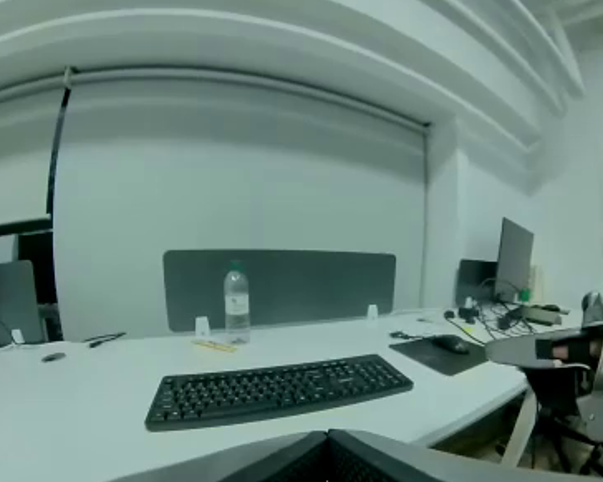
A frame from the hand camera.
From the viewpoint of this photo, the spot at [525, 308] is one thousand five millimetres away.
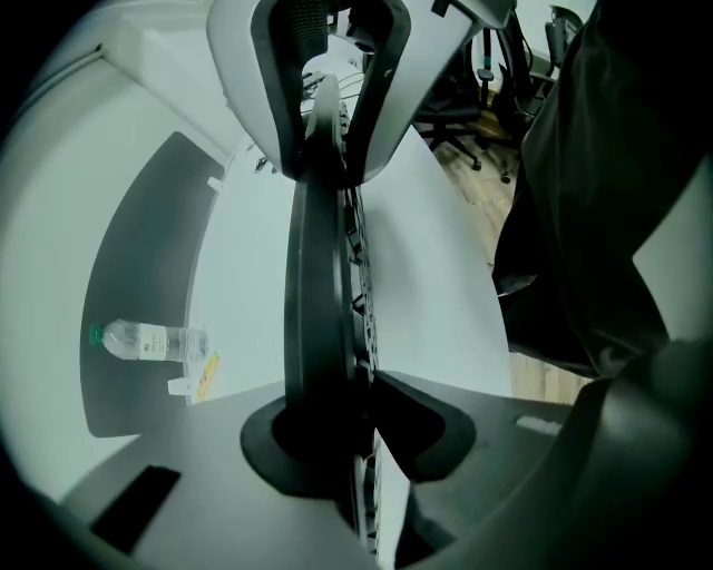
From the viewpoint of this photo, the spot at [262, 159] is three hundred fifty-three millimetres away.
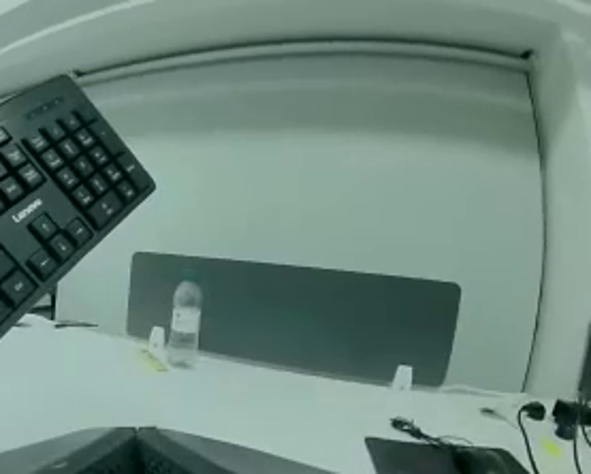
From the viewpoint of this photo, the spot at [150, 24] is nine hundred fifty-nine millimetres away.
